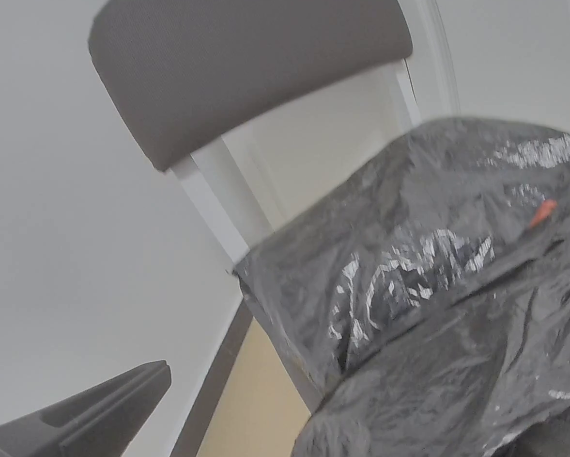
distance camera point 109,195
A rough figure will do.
48 centimetres

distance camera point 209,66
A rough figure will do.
21 centimetres

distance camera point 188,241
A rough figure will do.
69 centimetres

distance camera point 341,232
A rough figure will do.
22 centimetres

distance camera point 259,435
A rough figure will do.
52 centimetres

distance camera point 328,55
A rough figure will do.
25 centimetres

